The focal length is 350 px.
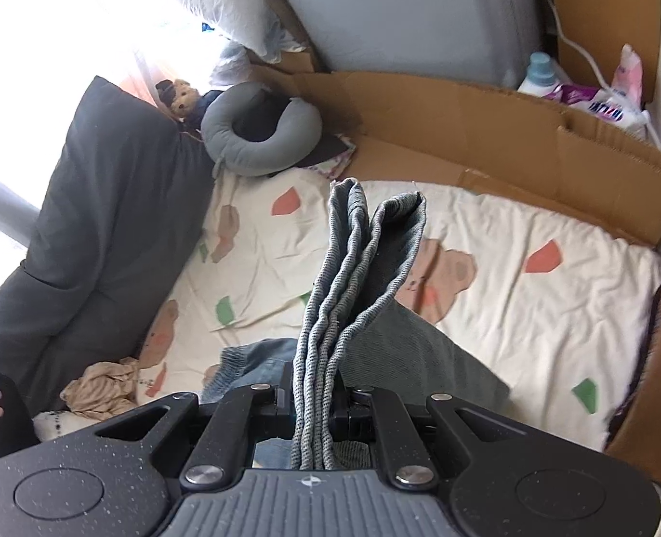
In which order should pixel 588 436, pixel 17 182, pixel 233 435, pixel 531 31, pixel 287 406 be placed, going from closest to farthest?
pixel 233 435 → pixel 287 406 → pixel 588 436 → pixel 531 31 → pixel 17 182

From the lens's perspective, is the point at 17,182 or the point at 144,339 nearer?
the point at 17,182

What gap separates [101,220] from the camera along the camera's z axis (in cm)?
74.6

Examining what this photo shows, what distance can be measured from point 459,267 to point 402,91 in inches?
14.91

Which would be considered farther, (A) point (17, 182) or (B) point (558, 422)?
(A) point (17, 182)

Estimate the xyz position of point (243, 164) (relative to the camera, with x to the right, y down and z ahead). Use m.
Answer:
(-0.208, -0.254, 0.827)

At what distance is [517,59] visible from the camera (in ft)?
1.77

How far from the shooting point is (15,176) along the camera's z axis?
2.101 feet

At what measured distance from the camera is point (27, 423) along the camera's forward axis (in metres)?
0.59

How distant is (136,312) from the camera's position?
857mm

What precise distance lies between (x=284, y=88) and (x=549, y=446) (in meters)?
0.97

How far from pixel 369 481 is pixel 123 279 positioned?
0.94m

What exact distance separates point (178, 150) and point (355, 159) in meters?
0.46

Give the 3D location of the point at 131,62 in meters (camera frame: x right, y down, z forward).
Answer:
(-0.519, -0.561, 0.733)

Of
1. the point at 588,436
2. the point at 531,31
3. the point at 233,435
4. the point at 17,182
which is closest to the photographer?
the point at 233,435

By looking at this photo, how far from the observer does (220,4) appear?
61.5 centimetres

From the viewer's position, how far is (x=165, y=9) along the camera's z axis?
0.66 metres

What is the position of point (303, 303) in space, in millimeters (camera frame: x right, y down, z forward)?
(-55, 71, 738)

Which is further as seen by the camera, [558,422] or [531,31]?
[531,31]

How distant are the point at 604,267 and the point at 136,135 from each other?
3.456ft

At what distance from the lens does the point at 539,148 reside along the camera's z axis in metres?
0.54

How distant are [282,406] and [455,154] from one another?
2.521 ft

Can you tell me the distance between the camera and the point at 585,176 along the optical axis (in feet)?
1.61
